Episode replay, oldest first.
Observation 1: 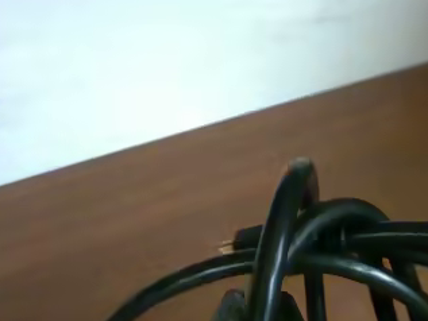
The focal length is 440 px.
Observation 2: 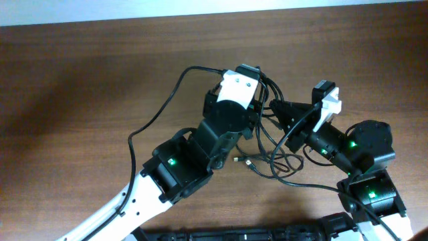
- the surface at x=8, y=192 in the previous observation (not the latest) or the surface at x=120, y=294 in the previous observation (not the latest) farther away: surface at x=8, y=192 in the previous observation (not the latest)
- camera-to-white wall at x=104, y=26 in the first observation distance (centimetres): 53
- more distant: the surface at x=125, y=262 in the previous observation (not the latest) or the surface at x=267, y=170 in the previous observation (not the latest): surface at x=267, y=170 in the previous observation (not the latest)
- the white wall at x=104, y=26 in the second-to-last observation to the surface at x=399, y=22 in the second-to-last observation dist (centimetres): 45
